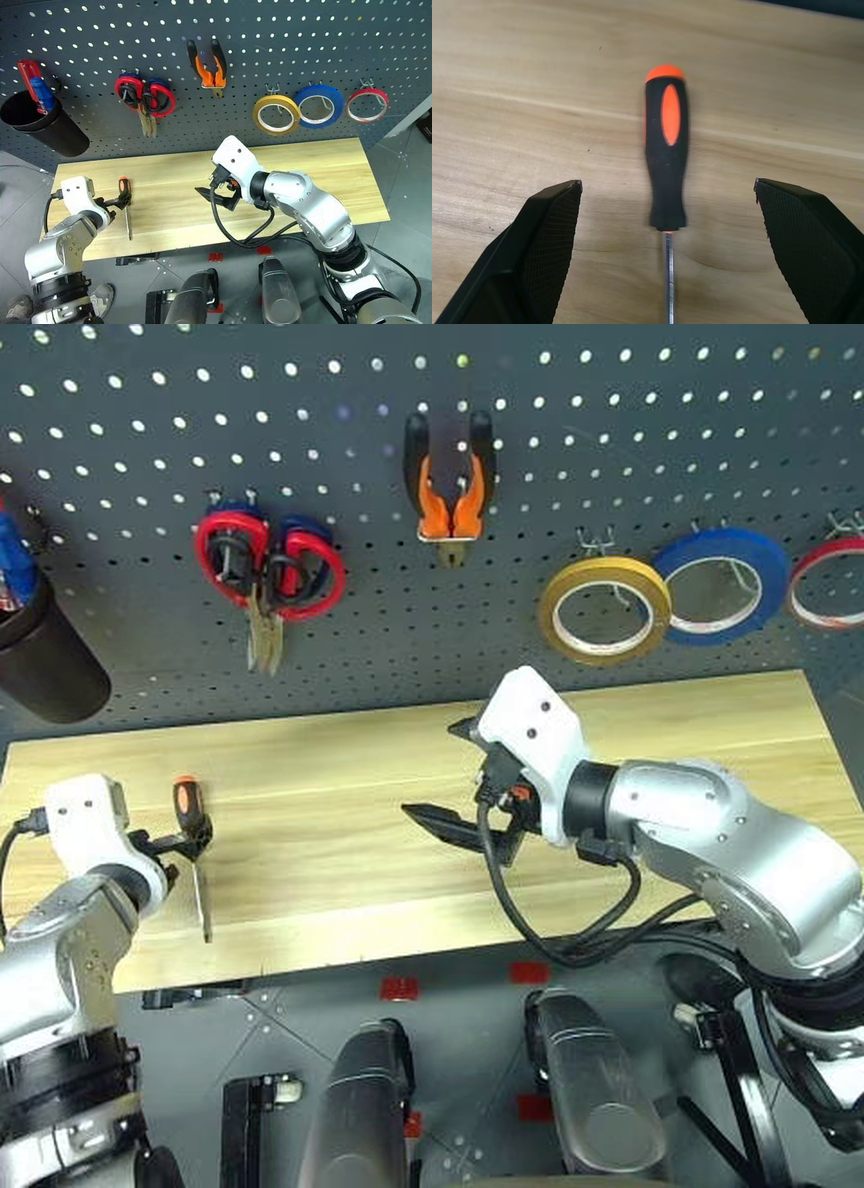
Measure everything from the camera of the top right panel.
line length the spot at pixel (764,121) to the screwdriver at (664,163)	7.5 cm
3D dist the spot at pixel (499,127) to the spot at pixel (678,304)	14.8 cm
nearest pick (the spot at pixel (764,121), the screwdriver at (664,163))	the screwdriver at (664,163)
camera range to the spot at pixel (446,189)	15.1 cm
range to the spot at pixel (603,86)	17.1 cm
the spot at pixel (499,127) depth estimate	16.1 cm
